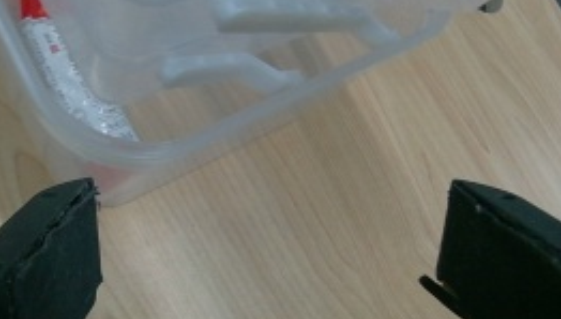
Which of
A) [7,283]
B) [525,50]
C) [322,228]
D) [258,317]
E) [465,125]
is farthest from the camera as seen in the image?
[525,50]

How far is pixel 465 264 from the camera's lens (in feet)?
0.301

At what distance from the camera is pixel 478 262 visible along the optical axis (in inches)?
3.48

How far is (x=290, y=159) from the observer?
279mm

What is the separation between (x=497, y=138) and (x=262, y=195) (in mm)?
207

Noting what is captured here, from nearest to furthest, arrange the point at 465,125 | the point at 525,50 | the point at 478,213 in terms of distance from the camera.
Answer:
1. the point at 478,213
2. the point at 465,125
3. the point at 525,50

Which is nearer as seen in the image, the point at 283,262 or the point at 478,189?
the point at 478,189

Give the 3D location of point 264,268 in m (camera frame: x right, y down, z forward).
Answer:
(-0.009, 0.059, 0.250)

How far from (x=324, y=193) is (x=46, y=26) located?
6.91 inches

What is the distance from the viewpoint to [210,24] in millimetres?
282

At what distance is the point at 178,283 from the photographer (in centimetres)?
22.6

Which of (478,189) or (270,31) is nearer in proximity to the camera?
(478,189)

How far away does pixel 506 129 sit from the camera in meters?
0.378

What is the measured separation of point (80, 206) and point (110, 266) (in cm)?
14.2

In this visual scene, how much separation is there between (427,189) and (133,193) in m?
0.196

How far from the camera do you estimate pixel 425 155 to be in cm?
33.1

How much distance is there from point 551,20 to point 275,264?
363mm

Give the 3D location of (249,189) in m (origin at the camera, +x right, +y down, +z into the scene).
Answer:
(-0.018, 0.017, 0.261)

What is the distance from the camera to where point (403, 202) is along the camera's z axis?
12.19 inches

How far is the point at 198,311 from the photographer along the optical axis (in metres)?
0.226

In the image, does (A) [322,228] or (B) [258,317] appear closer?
(B) [258,317]

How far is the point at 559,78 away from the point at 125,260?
1.305 ft

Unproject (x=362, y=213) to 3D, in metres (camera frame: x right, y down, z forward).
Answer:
(0.050, 0.033, 0.292)
